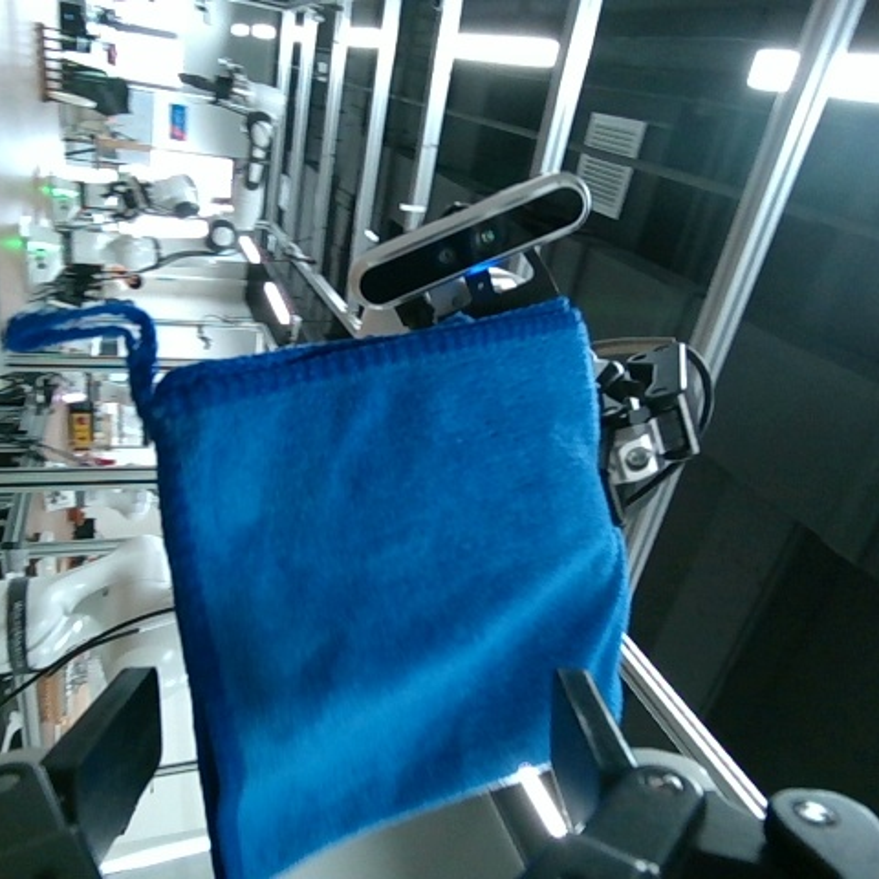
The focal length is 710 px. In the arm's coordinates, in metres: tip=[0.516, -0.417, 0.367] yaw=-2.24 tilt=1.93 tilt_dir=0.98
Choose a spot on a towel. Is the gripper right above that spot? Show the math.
Towel: at (392, 541)
Where the gripper would land: left of the image
Gap right in the image ≈ -0.035 m (as if seen from straight overhead; perspective puts the point's pixel right of the landing spot)
Gap up in the image ≈ -0.035 m
Image right, in the arm's axes = (cos(yaw), sin(yaw)) = (cos(-2.24), sin(-2.24)) = (-0.620, -0.784)
Image up, in the arm's axes = (-sin(yaw), cos(yaw)) = (0.784, -0.620)
Move = gap right * image right + gap up * image up = -0.035 * (-0.620, -0.784) + (-0.035) * (0.784, -0.620) = (-0.006, 0.049) m
Goal = tip + move = (0.516, -0.417) + (-0.006, 0.049) = (0.510, -0.368) m
Length of the move = sqrt((-0.006)^2 + 0.049^2) = 0.049 m
Lined up (within 0.02 m)? 0.049 >= 0.02, so no
